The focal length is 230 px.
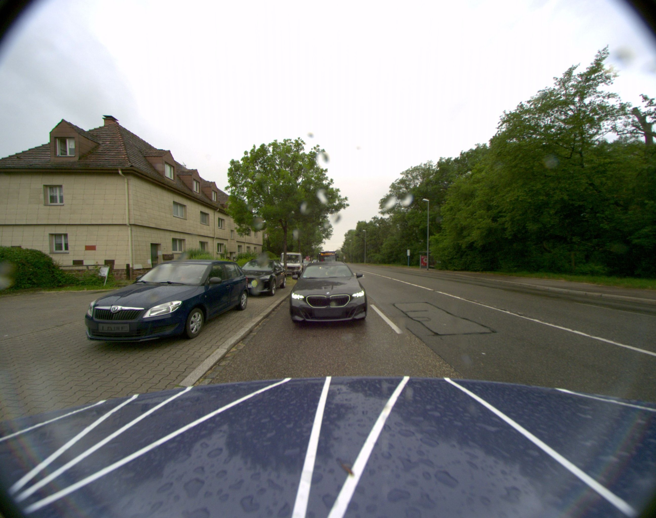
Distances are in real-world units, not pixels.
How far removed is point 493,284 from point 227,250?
25024 millimetres

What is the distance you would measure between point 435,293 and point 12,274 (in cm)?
1832

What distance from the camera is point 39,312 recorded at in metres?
6.88

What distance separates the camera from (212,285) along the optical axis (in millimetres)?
4873

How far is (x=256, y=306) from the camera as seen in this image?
26.0 feet

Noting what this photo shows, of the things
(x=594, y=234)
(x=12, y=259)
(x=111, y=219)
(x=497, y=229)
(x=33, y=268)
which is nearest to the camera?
(x=12, y=259)

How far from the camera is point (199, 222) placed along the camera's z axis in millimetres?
19854

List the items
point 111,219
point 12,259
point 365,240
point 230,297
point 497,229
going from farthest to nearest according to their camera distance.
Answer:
point 365,240 → point 497,229 → point 111,219 → point 12,259 → point 230,297

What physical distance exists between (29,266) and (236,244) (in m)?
18.1

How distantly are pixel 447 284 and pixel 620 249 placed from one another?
41.5 feet

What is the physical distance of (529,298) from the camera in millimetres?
9565

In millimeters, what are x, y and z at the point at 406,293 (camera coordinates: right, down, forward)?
(3573, 1458, 10667)

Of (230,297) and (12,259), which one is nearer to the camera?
(230,297)

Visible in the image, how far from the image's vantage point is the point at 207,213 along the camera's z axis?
21.2 meters

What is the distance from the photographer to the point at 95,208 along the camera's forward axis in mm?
12624

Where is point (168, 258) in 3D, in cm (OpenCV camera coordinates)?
(-1102, -18, 1576)

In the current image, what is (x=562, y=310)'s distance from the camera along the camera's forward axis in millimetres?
7019

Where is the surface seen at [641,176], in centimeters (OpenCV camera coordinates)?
(1623, -444, 1197)

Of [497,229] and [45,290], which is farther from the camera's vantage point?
[497,229]

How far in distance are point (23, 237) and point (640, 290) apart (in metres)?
31.6

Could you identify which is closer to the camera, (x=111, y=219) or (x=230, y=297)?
(x=230, y=297)

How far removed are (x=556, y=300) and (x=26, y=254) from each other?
23173 millimetres

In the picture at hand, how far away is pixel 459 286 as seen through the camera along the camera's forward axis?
13.0 metres
